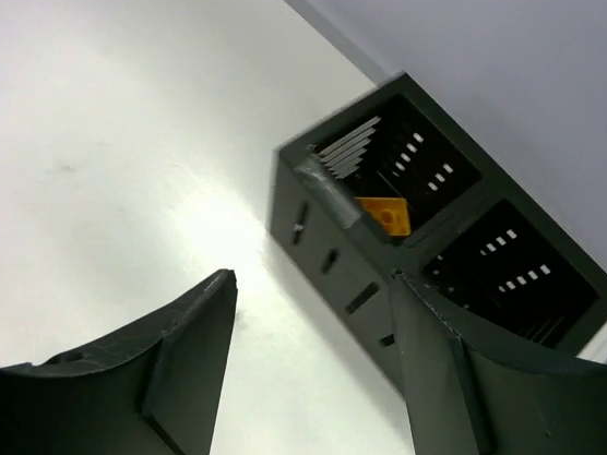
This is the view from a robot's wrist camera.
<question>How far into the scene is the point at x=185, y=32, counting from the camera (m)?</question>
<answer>0.433 meters, roughly.</answer>
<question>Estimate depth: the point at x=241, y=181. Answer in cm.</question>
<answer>37.7 centimeters or so.</answer>
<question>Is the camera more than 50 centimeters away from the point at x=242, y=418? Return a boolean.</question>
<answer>false</answer>
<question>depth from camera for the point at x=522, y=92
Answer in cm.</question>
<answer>Estimated at 35.6 centimeters.</answer>
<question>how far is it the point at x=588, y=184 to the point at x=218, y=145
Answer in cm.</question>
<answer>Roughly 32.5 centimeters in a straight line.</answer>
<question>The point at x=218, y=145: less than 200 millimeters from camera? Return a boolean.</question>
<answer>false</answer>
